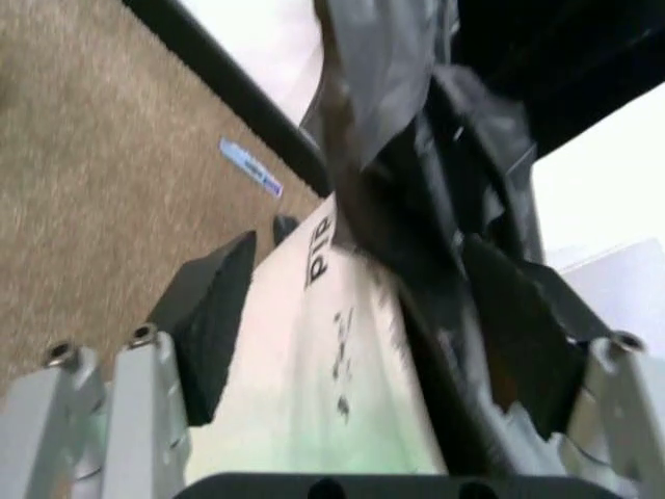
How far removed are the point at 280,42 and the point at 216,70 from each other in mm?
97

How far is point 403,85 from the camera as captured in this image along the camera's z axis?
5.34 inches

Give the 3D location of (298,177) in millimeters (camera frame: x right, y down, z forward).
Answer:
(-58, -99, 588)

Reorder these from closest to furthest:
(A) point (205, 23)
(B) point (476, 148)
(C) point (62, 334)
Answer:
1. (B) point (476, 148)
2. (C) point (62, 334)
3. (A) point (205, 23)

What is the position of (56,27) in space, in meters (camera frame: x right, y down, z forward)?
(-0.284, -0.174, 0.344)

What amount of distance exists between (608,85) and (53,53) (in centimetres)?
57.7

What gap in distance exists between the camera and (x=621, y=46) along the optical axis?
13.32 inches

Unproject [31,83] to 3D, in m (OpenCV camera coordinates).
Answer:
(-0.282, -0.119, 0.313)

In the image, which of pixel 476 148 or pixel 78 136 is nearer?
pixel 476 148

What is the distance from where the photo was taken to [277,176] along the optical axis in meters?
0.55

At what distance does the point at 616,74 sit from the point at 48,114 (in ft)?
1.87

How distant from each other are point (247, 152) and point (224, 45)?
0.11 meters

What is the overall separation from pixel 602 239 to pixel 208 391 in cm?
79.1

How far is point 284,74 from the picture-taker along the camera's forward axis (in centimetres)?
47.2

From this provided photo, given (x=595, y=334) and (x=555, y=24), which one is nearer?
(x=595, y=334)

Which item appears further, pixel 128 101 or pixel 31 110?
pixel 128 101

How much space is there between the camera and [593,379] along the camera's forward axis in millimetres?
82

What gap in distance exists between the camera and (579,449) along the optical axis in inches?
3.35

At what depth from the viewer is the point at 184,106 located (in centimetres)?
44.2

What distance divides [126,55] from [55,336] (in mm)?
259

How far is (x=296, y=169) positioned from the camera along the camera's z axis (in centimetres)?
58.0

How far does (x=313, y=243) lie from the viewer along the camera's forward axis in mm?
220

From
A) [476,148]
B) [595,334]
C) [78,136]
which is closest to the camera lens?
[595,334]
